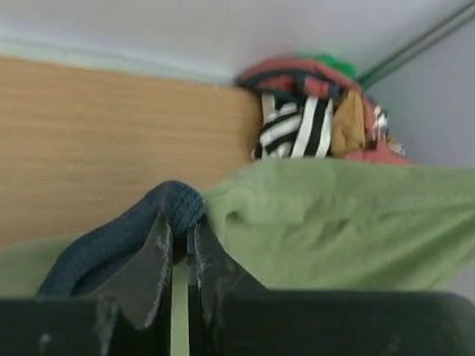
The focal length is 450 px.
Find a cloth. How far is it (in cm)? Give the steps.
Location: (295, 130)
Edges: (262, 129), (330, 126)
Apparent size = sqrt((330 - 262)**2 + (129 - 126)**2) = 68 px
Actual size ~ 11.7 cm
Depth = focal length * actual size / apparent size = 450 * 11.7 / 68 = 77.4 cm
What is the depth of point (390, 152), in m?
0.770
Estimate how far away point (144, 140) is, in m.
0.687
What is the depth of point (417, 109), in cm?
88.1
